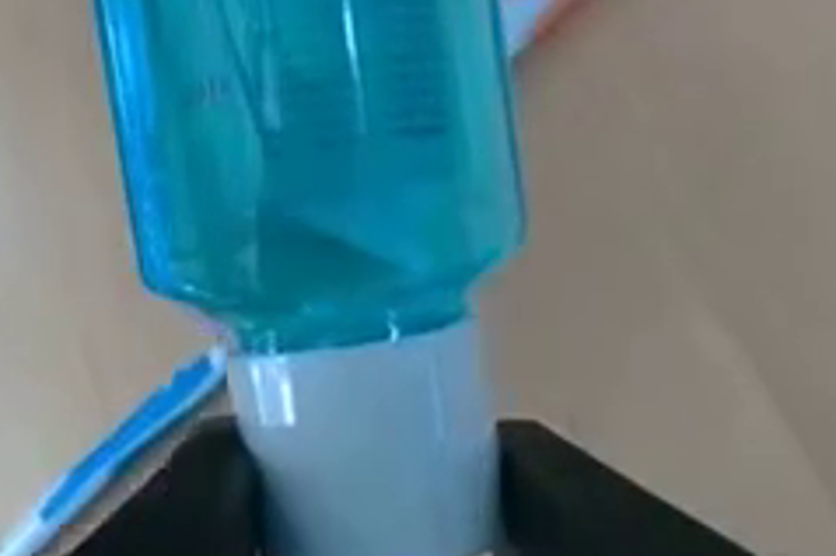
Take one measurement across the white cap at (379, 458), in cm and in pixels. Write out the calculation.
Actual size ≈ 2.0 cm
Opposite edges: (264, 476), (496, 440)
Size in pixels = √((496 - 264)² + (476 - 440)²) = 235 px
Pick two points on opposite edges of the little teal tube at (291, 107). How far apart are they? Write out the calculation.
Actual size ≈ 3.2 cm
Opposite edges: (117, 133), (505, 76)
Size in pixels = √((505 - 117)² + (133 - 76)²) = 392 px
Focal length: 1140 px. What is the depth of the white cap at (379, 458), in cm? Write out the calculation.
Distance = focal length · actual size / size in pixels = 1140 · 2.0 / 235 = 9.7 cm
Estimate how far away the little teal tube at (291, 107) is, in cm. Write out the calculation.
Distance = focal length · actual size / size in pixels = 1140 · 3.2 / 392 = 9.3 cm
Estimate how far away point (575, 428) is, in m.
0.215
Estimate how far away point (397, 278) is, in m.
0.089
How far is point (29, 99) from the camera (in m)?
0.322
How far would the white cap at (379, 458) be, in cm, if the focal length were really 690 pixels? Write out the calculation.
Distance = focal length · actual size / size in pixels = 690 · 2.0 / 235 = 5.9 cm
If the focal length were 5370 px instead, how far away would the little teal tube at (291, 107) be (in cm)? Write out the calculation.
Distance = focal length · actual size / size in pixels = 5370 · 3.2 / 392 = 43.8 cm
